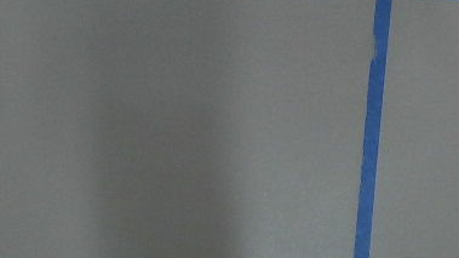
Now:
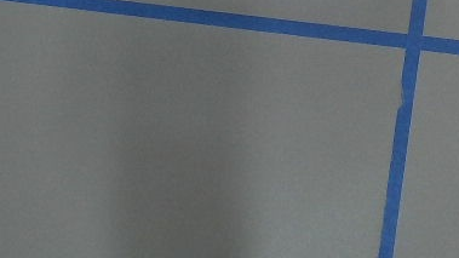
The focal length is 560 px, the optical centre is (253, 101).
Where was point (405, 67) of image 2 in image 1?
[376, 14]
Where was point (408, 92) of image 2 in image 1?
[382, 42]
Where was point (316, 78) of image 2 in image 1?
[284, 32]
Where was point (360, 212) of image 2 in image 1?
[336, 171]
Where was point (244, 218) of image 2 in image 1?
[214, 184]
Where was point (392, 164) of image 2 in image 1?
[368, 119]
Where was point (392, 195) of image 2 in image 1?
[369, 152]
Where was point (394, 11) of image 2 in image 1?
out of view
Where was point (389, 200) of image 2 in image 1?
[366, 157]
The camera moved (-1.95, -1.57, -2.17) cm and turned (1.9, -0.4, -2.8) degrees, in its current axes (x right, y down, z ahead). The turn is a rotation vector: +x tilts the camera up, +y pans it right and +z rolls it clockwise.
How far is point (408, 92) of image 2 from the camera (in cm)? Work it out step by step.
Match in image 1: (382, 42)
Lens distortion: small
Without the rotation = (382, 42) rotated by (-1.9, 0.4, 2.8) degrees = (388, 67)
Parallax in y = 67 - 92 = -25 px
Pixels from centre = 67 - 101 = -34 px
Depth = (focal length × move down - pixels from centre × move ahead) / parallax = (560 × (-1.57) - (-34) × (-2.17)) / (-25) = (-879.2 - 73.78) / (-25) = -952.98 / (-25) = 38.1 cm
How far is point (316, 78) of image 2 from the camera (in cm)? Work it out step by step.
Match in image 1: (284, 32)
Lens distortion: small
Without the rotation = (284, 32) rotated by (-1.9, 0.4, 2.8) degrees = (291, 52)
Parallax in y = 52 - 78 = -26 px
Pixels from centre = 52 - 101 = -49 px
Depth = (focal length × move down - pixels from centre × move ahead) / parallax = (560 × (-1.57) - (-49) × (-2.17)) / (-26) = (-879.2 - 106.33) / (-26) = -985.53 / (-26) = 37.9 cm
